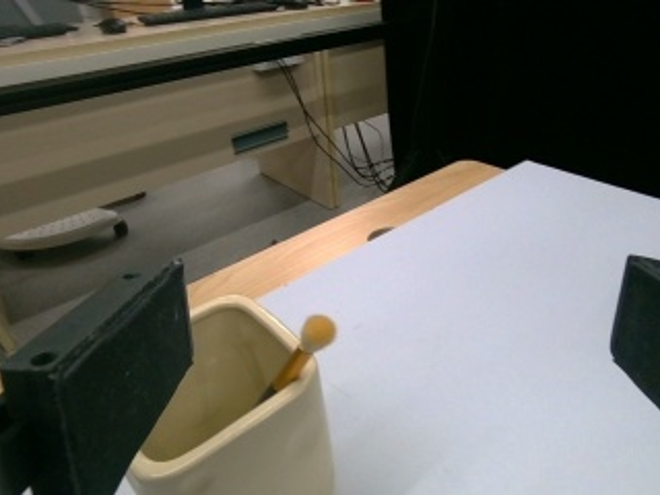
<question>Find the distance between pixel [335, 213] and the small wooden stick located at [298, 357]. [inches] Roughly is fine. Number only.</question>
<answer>65</answer>
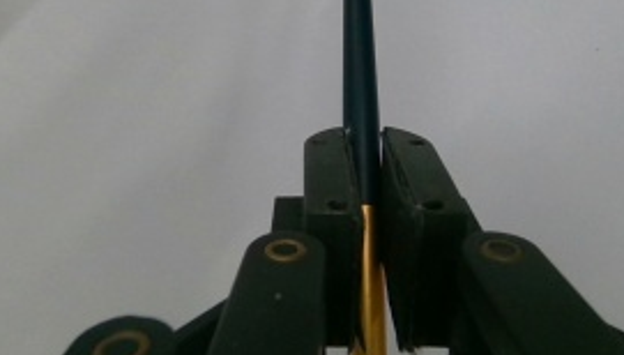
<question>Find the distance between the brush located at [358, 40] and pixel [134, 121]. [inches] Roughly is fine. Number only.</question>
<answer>4</answer>
